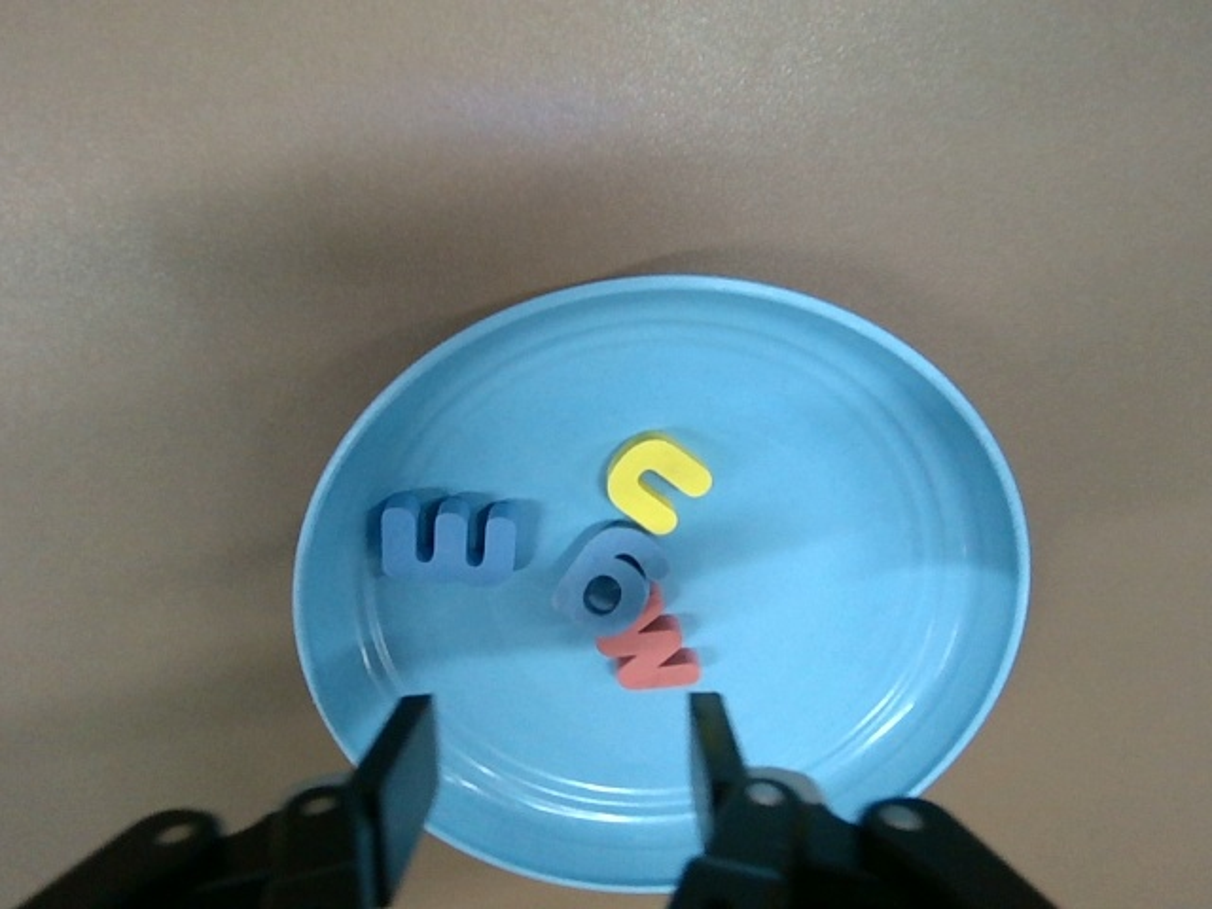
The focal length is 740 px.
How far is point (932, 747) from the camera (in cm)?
21.9
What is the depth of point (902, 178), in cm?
17.7
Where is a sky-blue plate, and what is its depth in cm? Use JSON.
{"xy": [847, 578], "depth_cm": 21.6}
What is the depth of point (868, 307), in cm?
18.9
